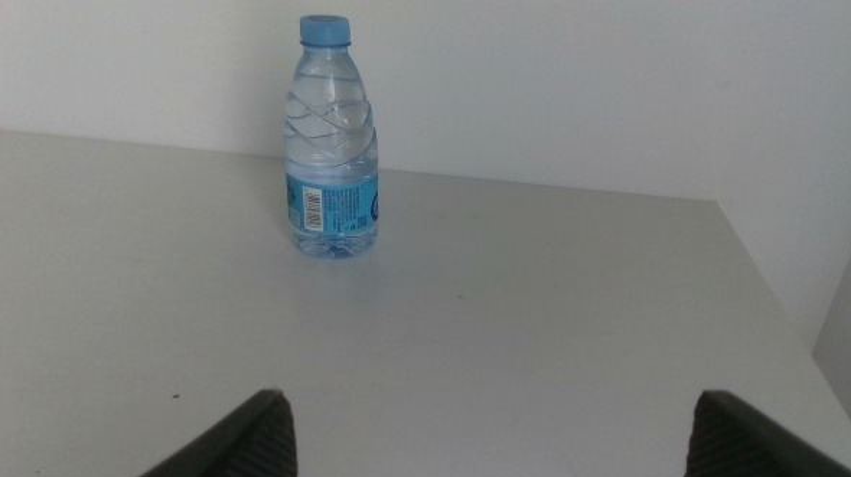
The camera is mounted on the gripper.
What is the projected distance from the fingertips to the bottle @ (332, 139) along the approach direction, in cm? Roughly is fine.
35 cm
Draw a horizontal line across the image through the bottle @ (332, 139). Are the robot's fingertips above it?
no
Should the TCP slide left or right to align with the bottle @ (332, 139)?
left
